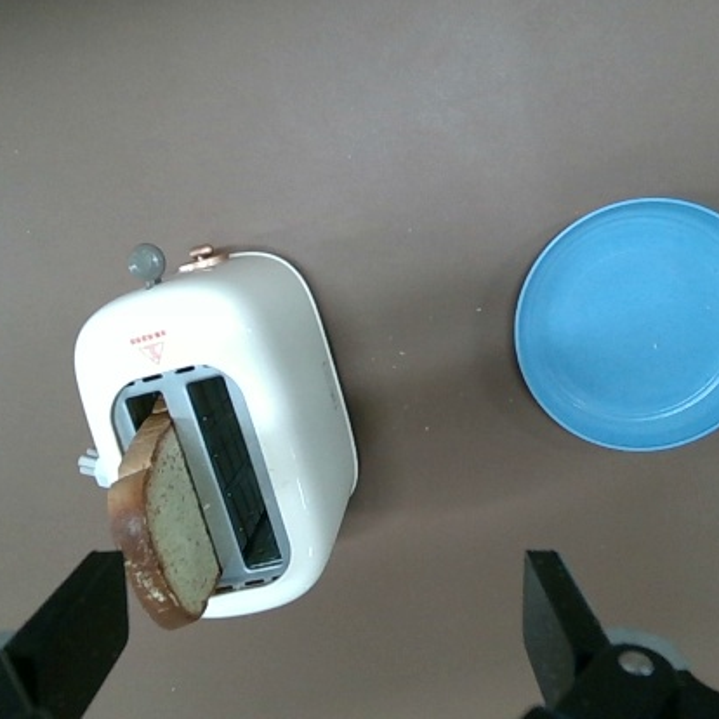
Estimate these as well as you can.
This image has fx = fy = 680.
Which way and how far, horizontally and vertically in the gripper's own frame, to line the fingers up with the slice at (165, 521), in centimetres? 10.5 centimetres to the left, then 7.5 centimetres down
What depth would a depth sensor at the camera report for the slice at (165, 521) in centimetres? 37.6 centimetres
